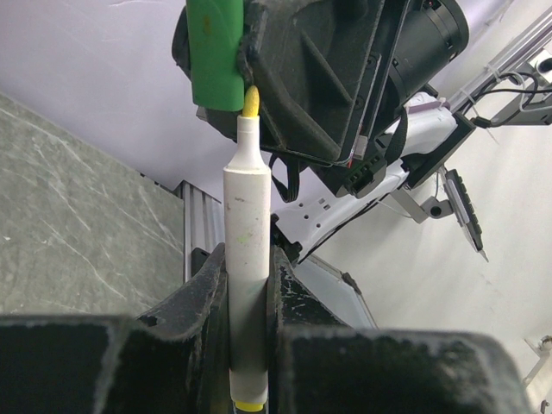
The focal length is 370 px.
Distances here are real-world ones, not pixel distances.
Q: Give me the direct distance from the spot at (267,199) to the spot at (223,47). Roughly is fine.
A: 4 cm
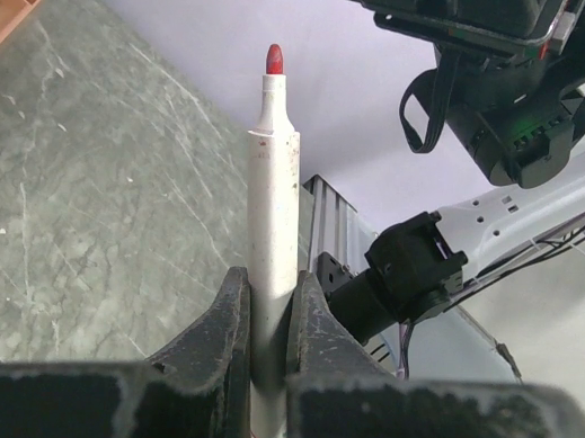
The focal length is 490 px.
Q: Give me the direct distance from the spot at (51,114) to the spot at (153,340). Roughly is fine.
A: 21 cm
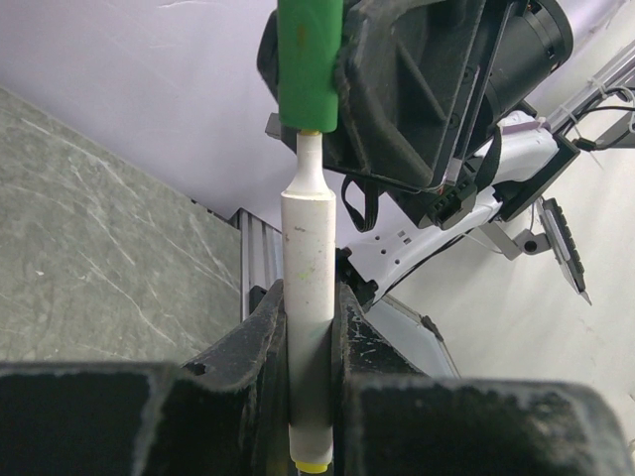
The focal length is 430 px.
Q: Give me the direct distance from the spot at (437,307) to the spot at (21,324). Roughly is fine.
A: 106 cm
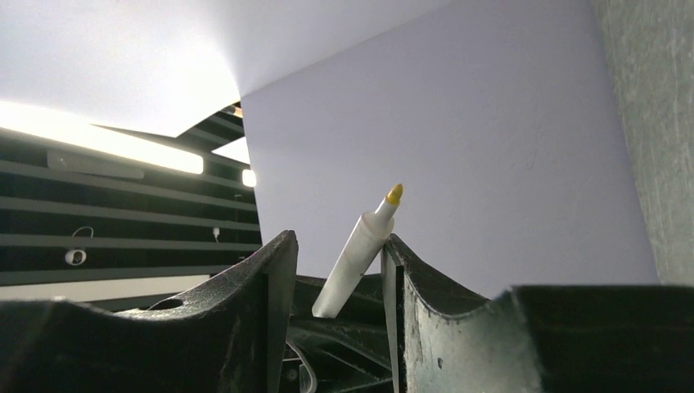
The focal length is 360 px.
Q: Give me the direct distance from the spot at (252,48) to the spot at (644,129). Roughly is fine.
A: 75 cm
